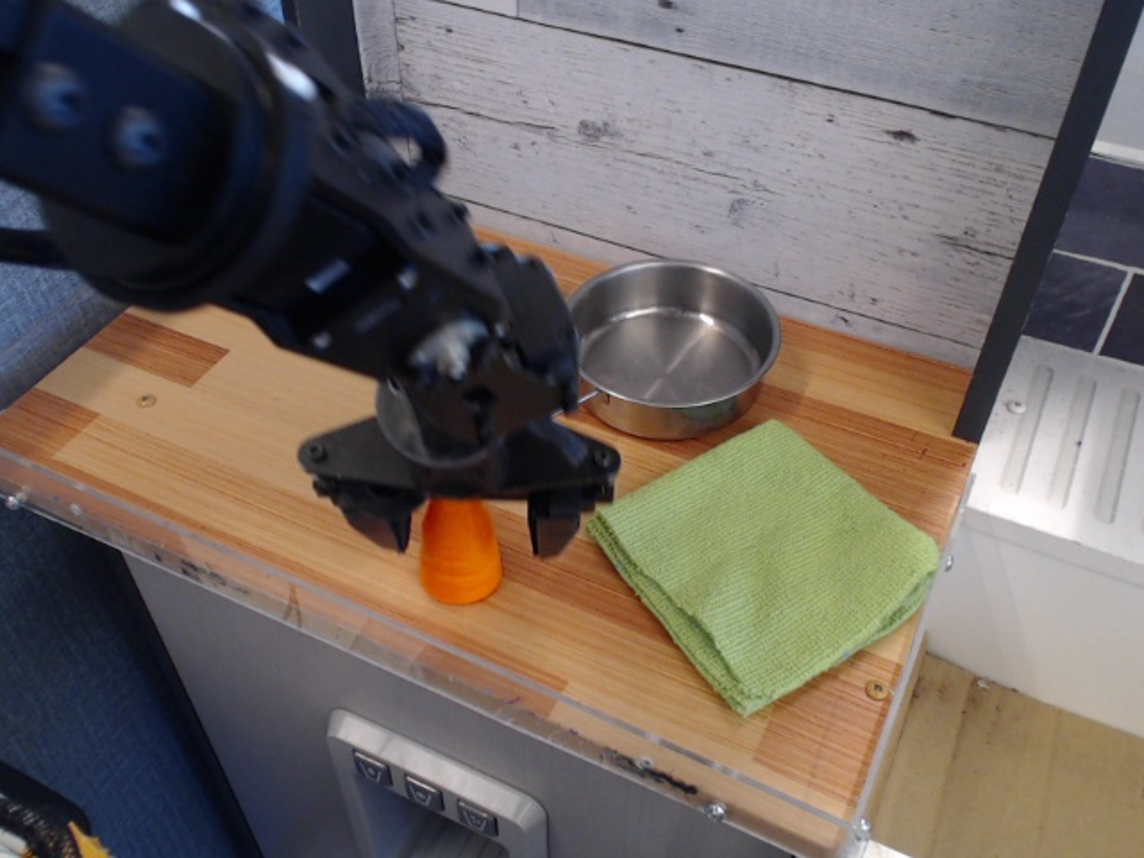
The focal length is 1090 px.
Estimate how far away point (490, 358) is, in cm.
24.2
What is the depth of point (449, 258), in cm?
21.1
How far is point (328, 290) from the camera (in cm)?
21.0
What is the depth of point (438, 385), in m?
0.241
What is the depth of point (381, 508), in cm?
35.7
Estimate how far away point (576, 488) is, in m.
0.353
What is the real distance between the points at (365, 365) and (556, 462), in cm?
12.7
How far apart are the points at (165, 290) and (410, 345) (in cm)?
6.6
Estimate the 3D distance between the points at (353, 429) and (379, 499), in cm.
2.6
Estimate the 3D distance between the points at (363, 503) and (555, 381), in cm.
11.0
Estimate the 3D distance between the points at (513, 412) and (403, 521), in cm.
13.3
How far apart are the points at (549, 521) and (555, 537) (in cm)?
1.8
